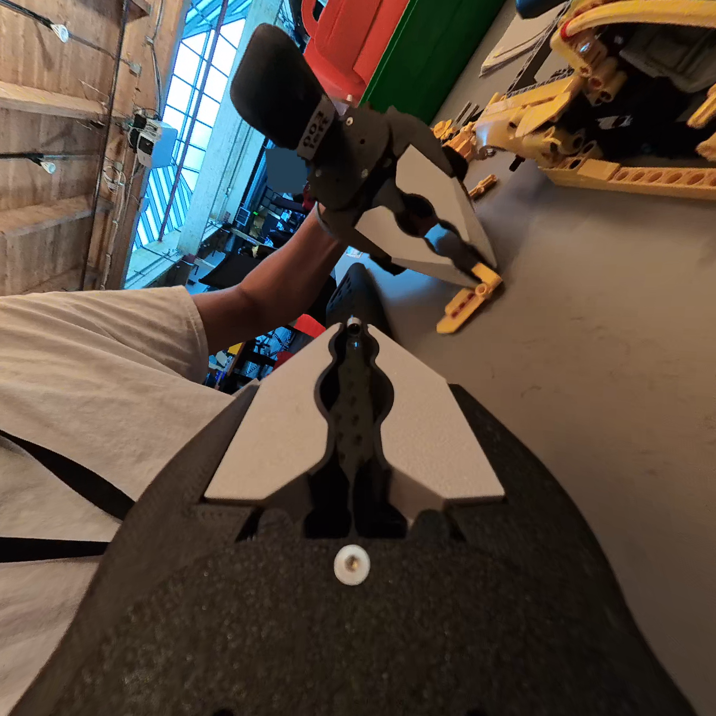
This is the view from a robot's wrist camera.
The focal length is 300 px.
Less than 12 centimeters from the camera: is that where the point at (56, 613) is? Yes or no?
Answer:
no
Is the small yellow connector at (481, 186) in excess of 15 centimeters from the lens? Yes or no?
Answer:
yes
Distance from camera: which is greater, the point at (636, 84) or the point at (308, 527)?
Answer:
the point at (308, 527)
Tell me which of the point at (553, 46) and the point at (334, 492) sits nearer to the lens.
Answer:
the point at (553, 46)
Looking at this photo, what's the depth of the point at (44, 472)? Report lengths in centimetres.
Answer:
approximately 23.7 centimeters
